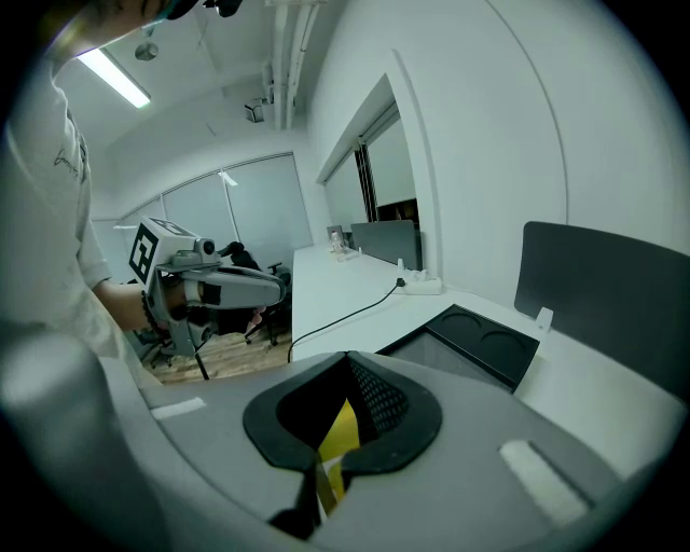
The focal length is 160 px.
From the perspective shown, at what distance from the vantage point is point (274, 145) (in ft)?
6.883

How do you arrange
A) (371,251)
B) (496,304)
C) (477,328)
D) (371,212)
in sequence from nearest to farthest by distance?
(477,328)
(496,304)
(371,251)
(371,212)

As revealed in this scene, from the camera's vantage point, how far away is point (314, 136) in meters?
1.882

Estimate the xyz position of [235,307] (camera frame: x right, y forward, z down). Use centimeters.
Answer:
(-10.7, 13.7, 3.4)

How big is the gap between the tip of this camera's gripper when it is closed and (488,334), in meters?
0.305

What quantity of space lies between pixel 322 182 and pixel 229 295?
2.835 m

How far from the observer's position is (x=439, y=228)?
629 mm

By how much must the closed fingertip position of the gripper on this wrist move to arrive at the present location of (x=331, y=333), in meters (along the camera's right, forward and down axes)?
(-0.038, 0.362, 0.131)

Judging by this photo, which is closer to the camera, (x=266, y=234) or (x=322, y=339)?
(x=322, y=339)

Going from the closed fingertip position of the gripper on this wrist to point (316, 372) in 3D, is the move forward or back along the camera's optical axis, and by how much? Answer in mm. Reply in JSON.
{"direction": "back", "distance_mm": 29}

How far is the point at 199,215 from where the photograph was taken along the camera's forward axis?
1.973 metres

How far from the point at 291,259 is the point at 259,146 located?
1.962 meters

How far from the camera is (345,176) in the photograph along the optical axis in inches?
66.66

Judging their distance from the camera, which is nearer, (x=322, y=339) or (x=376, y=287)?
(x=322, y=339)

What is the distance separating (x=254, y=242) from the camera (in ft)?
7.841

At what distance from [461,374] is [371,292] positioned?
476mm

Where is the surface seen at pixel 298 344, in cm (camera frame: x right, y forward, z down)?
(-14.2, 44.5, 21.2)

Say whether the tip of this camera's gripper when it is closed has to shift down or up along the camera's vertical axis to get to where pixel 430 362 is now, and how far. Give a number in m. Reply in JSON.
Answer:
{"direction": "down", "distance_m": 0.101}

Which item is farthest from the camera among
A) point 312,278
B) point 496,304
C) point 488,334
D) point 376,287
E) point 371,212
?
point 371,212

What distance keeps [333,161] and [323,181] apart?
2.719ft

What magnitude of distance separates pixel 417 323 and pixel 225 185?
9.918 feet

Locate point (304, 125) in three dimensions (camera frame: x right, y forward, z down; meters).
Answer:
(-0.707, 2.145, -2.482)

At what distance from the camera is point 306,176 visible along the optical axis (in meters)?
2.405

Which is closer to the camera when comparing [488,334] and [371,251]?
[488,334]

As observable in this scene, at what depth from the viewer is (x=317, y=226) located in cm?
266.9

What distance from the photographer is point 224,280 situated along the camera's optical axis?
5.13 inches

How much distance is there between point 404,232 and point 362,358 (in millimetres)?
723
